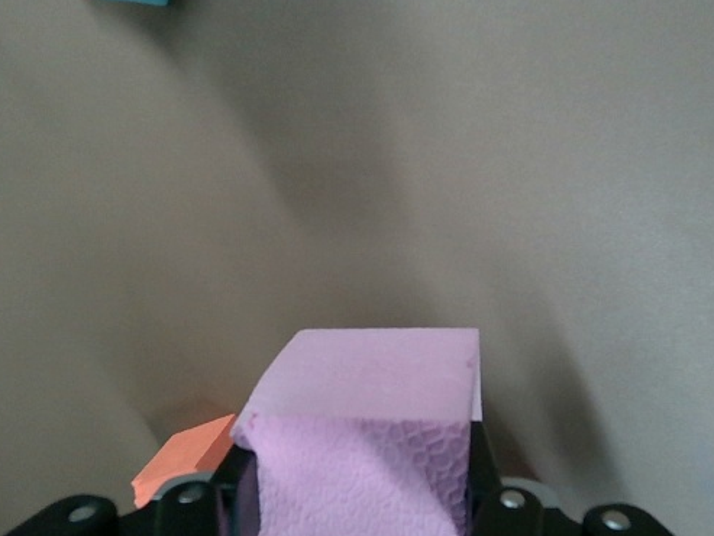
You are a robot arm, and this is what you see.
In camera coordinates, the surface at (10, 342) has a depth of 43.7 centimeters.
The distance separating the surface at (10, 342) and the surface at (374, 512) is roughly 39.9 centimeters.
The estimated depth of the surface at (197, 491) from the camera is 12.0 centimeters.
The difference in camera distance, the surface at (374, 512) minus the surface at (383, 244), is -20.4 centimeters.
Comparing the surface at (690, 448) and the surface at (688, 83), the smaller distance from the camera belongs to the surface at (688, 83).
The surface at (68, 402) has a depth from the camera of 44.4 centimeters.
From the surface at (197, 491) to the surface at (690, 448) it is 33.2 centimeters.
